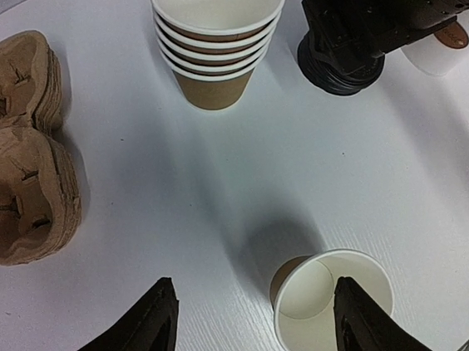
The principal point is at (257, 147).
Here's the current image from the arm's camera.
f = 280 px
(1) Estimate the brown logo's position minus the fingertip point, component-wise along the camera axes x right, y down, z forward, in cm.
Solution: (23.8, -18.8, 17.6)
